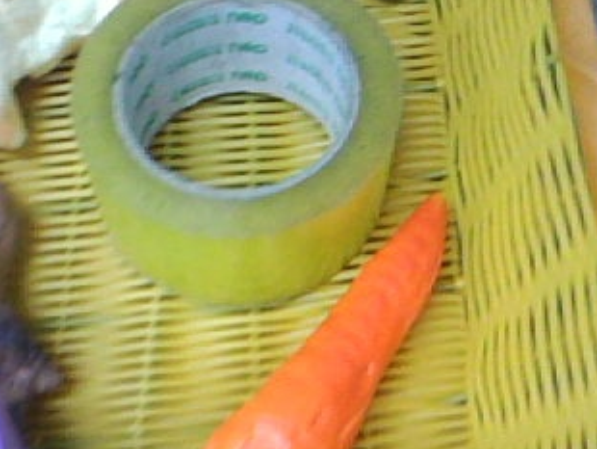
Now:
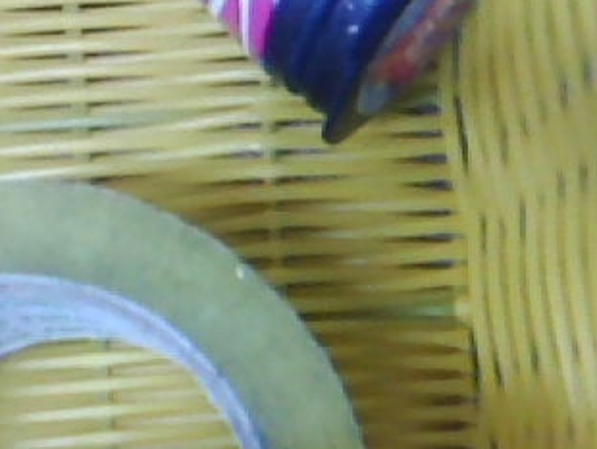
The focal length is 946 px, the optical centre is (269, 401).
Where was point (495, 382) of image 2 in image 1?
[457, 107]
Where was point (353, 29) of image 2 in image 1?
out of view
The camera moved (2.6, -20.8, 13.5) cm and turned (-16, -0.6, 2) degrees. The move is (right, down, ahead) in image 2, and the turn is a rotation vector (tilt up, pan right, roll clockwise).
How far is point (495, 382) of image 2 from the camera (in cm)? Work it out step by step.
Match in image 1: (457, 107)
Lens distortion: small
With the camera's turn undone = (457, 107) rotated by (16, 0.6, -2) degrees = (478, -229)
Disparity in y = -229 − 382 = -611 px
Pixels from centre = -229 − 401 = -630 px
Depth = (focal length × move down − pixels from centre × move ahead) ÷ disparity = (946 × (-20.8) − (-630) × 13.5) ÷ (-611) = (-19676.8 − (-8505)) ÷ (-611) = -11171.8 ÷ (-611) = 18.3 cm
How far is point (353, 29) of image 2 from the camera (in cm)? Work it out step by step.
Match in image 1: out of view, so can't triangulate
Depth by eye ≈ 15.6 cm
